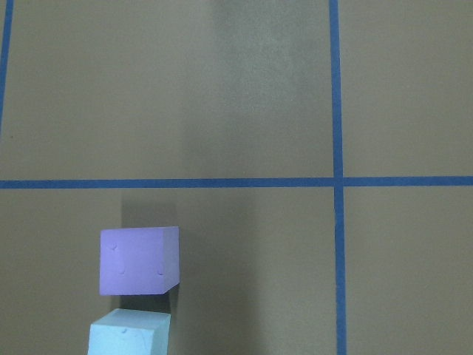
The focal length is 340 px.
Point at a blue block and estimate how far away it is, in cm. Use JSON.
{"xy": [127, 332], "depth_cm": 30.8}
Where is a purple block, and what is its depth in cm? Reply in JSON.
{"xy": [138, 257], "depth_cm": 31.8}
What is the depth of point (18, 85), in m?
0.415
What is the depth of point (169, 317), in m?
0.361
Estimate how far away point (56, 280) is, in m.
0.383
